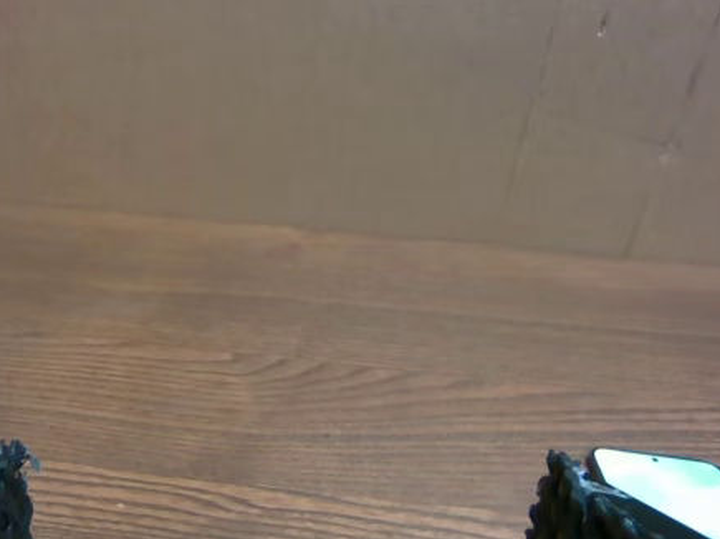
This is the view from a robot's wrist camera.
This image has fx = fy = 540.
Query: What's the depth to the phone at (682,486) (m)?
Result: 0.307 meters.
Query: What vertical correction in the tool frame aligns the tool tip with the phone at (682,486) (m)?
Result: 0.161 meters down.
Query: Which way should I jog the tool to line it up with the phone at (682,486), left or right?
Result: Right.
